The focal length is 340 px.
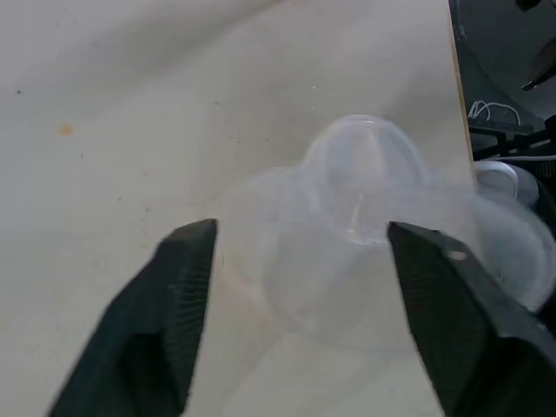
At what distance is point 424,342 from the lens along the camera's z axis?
3.12 inches

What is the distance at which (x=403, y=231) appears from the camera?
9.4cm

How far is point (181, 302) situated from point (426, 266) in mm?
55

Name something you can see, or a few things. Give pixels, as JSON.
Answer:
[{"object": "funnel", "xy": [361, 187]}]

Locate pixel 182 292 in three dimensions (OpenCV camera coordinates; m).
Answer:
(-0.018, 0.016, 0.066)

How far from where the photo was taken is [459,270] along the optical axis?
0.068 m

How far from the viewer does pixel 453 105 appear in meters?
0.318

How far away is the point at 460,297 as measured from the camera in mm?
66

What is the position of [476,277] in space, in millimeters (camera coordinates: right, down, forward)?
(40, 14, 68)

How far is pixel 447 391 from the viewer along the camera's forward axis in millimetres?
70

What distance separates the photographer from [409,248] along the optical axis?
0.295 ft

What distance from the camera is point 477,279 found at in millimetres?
67
